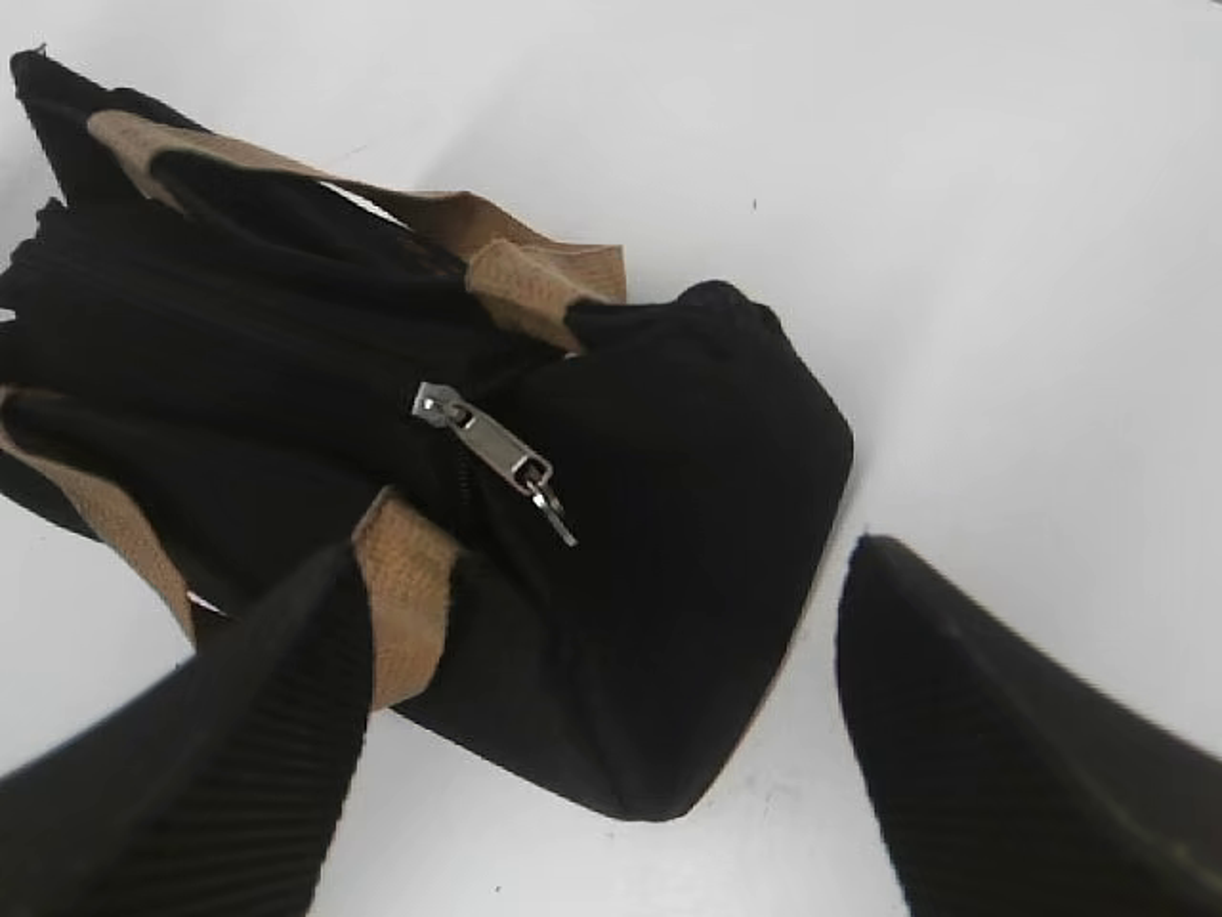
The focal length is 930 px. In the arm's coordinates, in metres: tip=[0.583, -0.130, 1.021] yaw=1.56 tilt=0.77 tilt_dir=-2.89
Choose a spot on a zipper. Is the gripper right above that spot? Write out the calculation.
Zipper: at (440, 405)
Where the gripper would land: (742, 680)
Error right in the image ≈ -0.049 m
Error up in the image ≈ 0.051 m
Image right, in the arm's axes = (cos(yaw), sin(yaw)) = (cos(1.56), sin(1.56)) = (0.011, 1.000)
Image up, in the arm's axes = (-sin(yaw), cos(yaw)) = (-1.000, 0.011)
Move = error right × image right + error up × image up = -0.049 × (0.011, 1.000) + 0.051 × (-1.000, 0.011) = (-0.052, -0.048) m
Goal = tip + move = (0.583, -0.130) + (-0.052, -0.048) = (0.531, -0.178) m
Distance to move = √((-0.052)² + (-0.048)²) = 0.071 m
Lined up (within 0.02 m)? 0.071 ≥ 0.02, so no
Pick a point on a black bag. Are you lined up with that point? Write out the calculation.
Black bag: at (281, 381)
Where the gripper would land: (742, 680)
Error right in the image ≈ -0.087 m
Error up in the image ≈ 0.060 m
Image right, in the arm's axes = (cos(yaw), sin(yaw)) = (cos(1.56), sin(1.56)) = (0.011, 1.000)
Image up, in the arm's axes = (-sin(yaw), cos(yaw)) = (-1.000, 0.011)
Move = error right × image right + error up × image up = -0.087 × (0.011, 1.000) + 0.060 × (-1.000, 0.011) = (-0.061, -0.086) m
Goal = tip + move = (0.583, -0.130) + (-0.061, -0.086) = (0.522, -0.216) m
Distance to move = √((-0.061)² + (-0.086)²) = 0.105 m
Lined up (within 0.02 m)? 0.105 ≥ 0.02, so no
